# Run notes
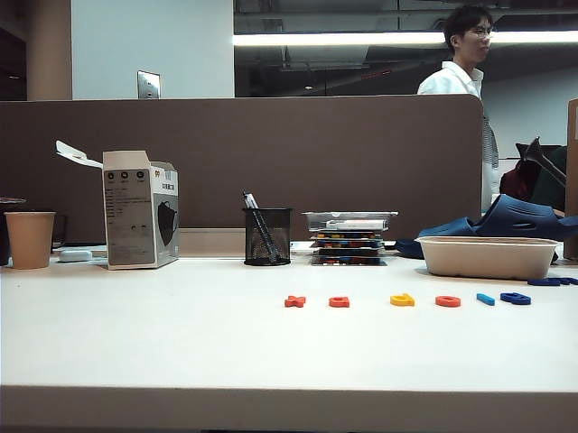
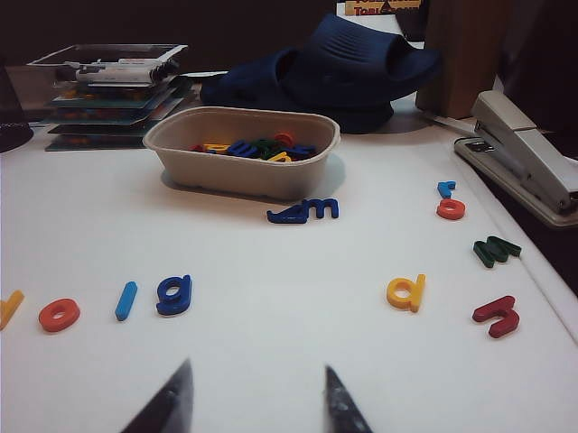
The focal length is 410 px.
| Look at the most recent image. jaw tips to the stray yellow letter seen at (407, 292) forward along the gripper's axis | 154 mm |
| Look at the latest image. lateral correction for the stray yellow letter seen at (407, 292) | Right |
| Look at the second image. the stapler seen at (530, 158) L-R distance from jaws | Right 205 mm |
